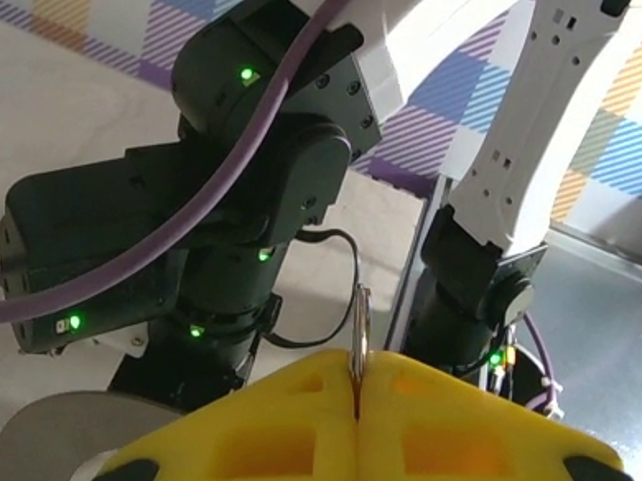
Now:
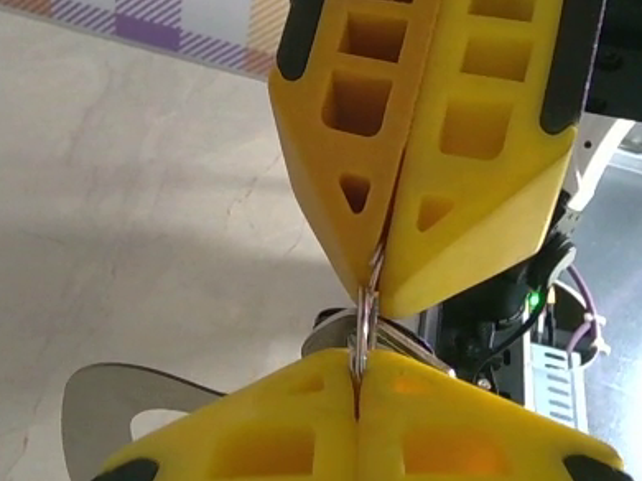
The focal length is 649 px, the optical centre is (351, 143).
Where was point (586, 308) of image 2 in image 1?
[544, 373]
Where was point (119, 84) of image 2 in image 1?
[133, 113]
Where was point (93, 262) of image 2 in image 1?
hidden
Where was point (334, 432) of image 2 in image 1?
on the gripper
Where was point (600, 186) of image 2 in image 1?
[571, 274]
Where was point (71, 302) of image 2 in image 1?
hidden
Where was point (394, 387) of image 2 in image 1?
on the gripper
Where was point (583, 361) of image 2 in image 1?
hidden
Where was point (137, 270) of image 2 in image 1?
hidden
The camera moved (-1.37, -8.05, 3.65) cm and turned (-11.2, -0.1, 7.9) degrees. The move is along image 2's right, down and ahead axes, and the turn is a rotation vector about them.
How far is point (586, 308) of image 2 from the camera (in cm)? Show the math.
In image 1: (544, 373)
Lens distortion: small
Corrected for the turn = (544, 373) rotated by (11.2, 0.1, -7.9) degrees = (557, 211)
Parallax in y = 211 - 308 = -97 px
Pixels from centre = 211 - 143 = 68 px
Depth = (focal length * move down - pixels from centre * move ahead) / parallax = (649 * (-8.05) - 68 * 3.65) / (-97) = (-5224.45 - 248.2) / (-97) = -5472.65 / (-97) = 56.4 cm
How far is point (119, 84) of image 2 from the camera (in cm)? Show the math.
In image 1: (133, 113)
Lens distortion: small
Corrected for the turn = (133, 113) rotated by (11.2, 0.1, -7.9) degrees = (118, 15)
Parallax in y = 15 - 84 = -69 px
Pixels from centre = 15 - 143 = -128 px
Depth = (focal length * move down - pixels from centre * move ahead) / parallax = (649 * (-8.05) - (-128) * 3.65) / (-69) = (-5224.45 - (-467.2)) / (-69) = -4757.25 / (-69) = 68.9 cm
